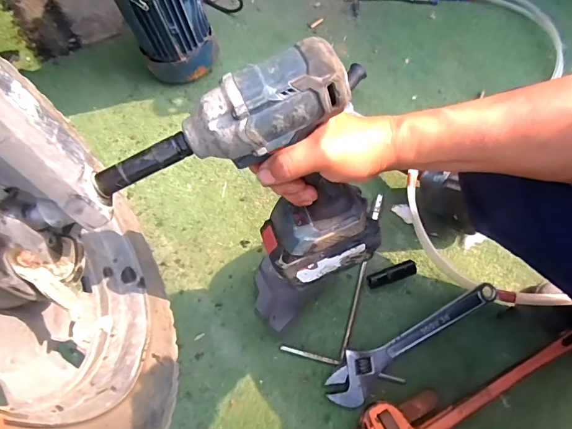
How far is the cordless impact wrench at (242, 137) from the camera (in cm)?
39.9
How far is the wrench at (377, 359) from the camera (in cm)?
58.2
